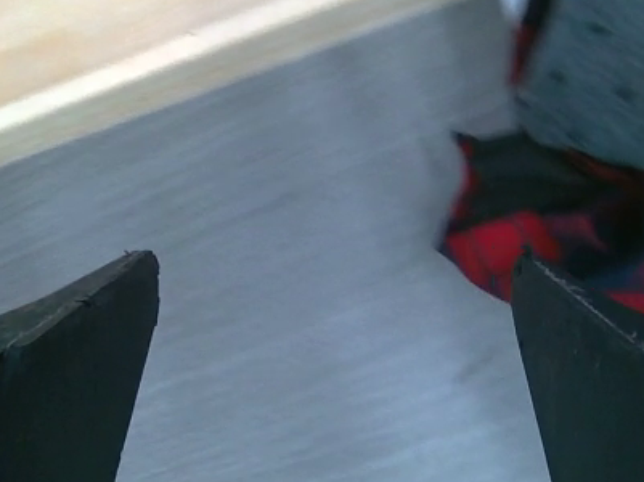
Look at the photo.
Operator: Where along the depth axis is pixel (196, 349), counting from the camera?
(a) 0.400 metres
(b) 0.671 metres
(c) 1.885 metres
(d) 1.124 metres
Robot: a
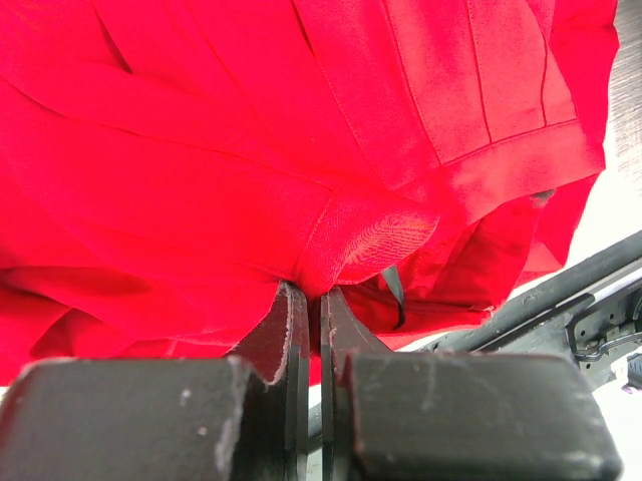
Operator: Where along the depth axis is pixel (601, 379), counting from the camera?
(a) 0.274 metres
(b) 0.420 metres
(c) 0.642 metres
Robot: b
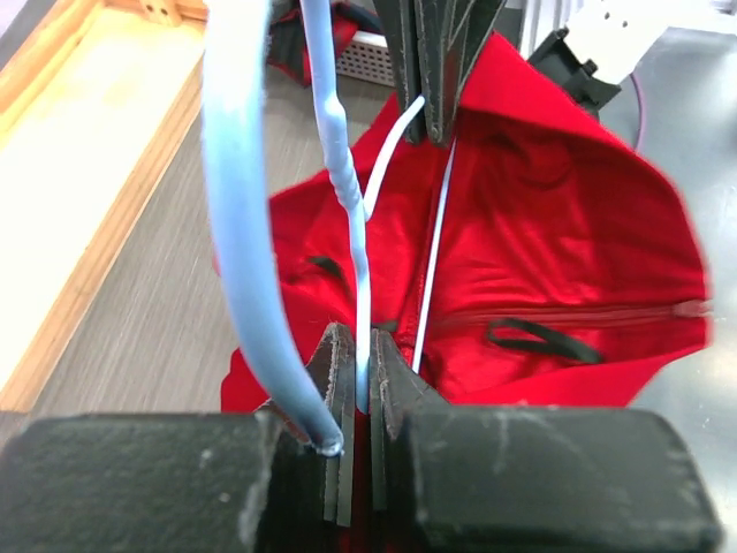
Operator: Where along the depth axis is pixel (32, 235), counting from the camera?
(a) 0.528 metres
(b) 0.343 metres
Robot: a
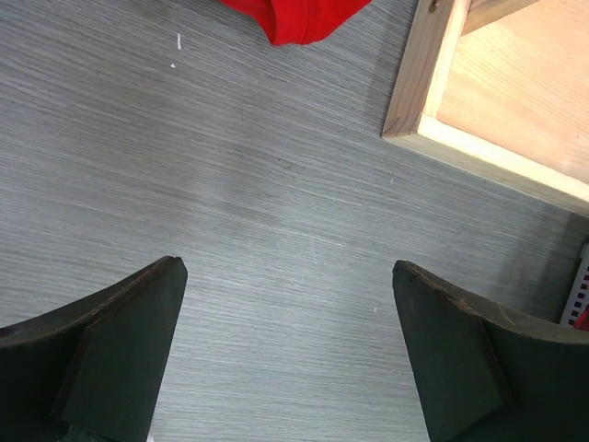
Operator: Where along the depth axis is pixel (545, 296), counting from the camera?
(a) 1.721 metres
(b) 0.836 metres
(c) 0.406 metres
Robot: c
